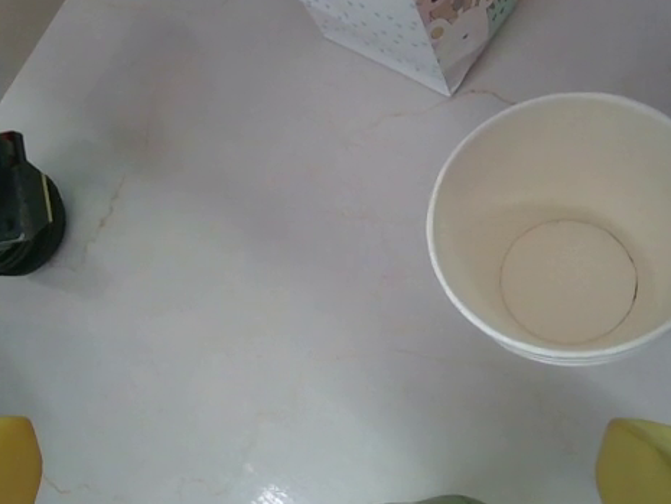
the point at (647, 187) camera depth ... 20.8 cm
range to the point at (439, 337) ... 33.0 cm
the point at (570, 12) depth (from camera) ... 34.7 cm
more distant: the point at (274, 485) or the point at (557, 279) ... the point at (274, 485)
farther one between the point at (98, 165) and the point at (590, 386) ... the point at (98, 165)
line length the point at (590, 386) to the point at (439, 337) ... 8.2 cm
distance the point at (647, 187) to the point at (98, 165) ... 40.0 cm
